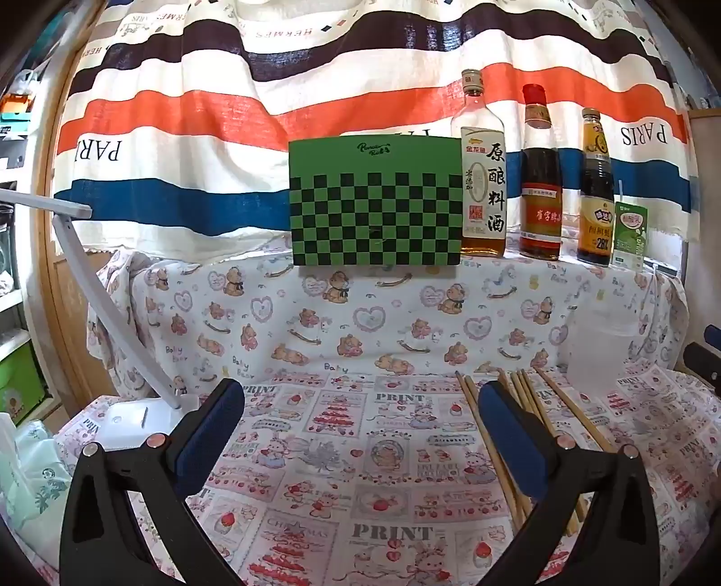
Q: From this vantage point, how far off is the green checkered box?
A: Around 25.5 cm.
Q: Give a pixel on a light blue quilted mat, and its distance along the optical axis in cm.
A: I can't see the light blue quilted mat here.
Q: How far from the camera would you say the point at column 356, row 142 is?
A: Looks like 23.5 cm.
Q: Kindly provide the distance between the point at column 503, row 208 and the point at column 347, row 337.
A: They're about 24.8 cm apart.
